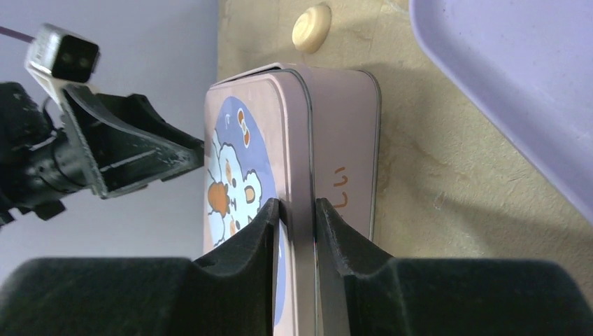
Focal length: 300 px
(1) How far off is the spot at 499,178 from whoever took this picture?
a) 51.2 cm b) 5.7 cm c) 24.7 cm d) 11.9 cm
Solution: d)
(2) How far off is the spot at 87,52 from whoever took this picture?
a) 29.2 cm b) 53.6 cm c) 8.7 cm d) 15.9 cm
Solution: a)
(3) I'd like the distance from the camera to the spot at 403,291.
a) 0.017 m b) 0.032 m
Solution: b)
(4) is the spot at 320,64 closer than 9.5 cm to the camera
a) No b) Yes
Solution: a)
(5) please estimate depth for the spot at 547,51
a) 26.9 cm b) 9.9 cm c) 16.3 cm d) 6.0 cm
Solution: b)
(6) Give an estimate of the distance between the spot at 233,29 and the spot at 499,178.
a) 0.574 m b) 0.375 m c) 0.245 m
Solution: b)
